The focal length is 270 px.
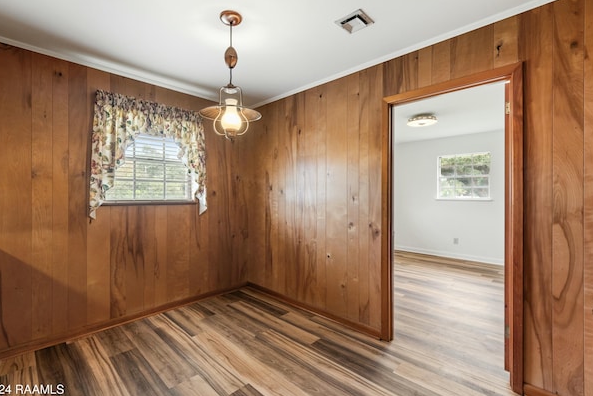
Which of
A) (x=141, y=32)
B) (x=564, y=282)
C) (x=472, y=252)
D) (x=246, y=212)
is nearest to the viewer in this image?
(x=564, y=282)

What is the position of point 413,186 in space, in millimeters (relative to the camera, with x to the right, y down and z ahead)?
(2678, -265, 6305)

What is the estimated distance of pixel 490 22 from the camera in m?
1.92

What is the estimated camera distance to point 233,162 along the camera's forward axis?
12.0ft

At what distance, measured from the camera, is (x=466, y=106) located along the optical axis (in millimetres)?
3735

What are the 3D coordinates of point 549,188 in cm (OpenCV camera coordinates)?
(158, -6, 173)

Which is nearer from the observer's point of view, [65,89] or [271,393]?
[271,393]

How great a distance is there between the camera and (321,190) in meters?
2.99

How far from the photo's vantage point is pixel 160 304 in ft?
9.83

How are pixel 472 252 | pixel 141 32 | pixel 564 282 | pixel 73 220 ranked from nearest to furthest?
pixel 564 282, pixel 141 32, pixel 73 220, pixel 472 252

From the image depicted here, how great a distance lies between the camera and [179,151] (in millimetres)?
3119

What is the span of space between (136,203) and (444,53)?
10.2 ft

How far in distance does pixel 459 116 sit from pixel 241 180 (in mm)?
3435

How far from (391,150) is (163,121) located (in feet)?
7.77

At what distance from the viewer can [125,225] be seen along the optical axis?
2736 millimetres

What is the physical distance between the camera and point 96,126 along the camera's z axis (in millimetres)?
2531

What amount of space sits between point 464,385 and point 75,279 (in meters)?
3.23

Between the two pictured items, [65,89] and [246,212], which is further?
[246,212]

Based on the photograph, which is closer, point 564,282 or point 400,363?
point 564,282

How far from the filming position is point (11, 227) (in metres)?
2.15

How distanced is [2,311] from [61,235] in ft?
2.15

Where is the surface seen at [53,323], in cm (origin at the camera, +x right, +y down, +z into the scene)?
(-208, 107, 235)

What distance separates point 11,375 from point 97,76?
2481 mm
